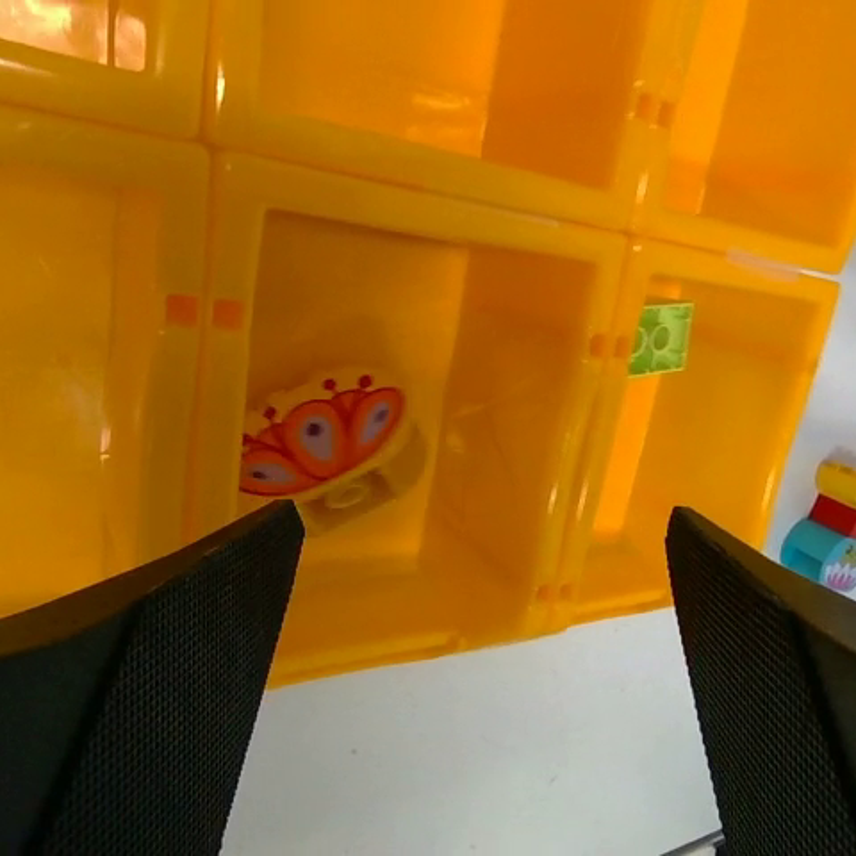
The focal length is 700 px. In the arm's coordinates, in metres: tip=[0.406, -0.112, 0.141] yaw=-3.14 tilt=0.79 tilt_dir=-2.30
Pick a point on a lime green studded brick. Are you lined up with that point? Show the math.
Lime green studded brick: pixel (666, 321)
Spot straight below the gripper: (310, 395)
Gap right in the picture ≈ 0.160 m
Gap up in the picture ≈ 0.012 m
Picture right, in the arm's axes = (cos(yaw), sin(yaw)) = (cos(-3.14), sin(-3.14)) = (-1.000, -0.002)
Picture up, in the arm's axes = (-sin(yaw), cos(yaw)) = (0.002, -1.000)
Move = gap right · picture right + gap up · picture up = 0.160 · (-1.000, -0.002) + 0.012 · (0.002, -1.000) = (-0.160, -0.012) m
Target = tip + move = (0.406, -0.112) + (-0.160, -0.012) = (0.246, -0.124) m
Distance to move = √((-0.160)² + (-0.012)²) = 0.160 m
Lined up (within 0.02 m)? 0.160 ≥ 0.02, so no
